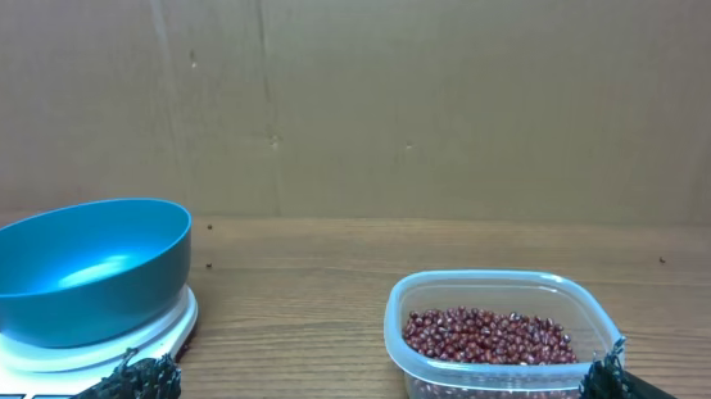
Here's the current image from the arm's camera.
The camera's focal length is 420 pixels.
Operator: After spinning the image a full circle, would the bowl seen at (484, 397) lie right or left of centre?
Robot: right
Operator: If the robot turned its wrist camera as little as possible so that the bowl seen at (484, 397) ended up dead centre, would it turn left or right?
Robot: right
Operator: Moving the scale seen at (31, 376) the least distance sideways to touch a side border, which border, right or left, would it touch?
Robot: left
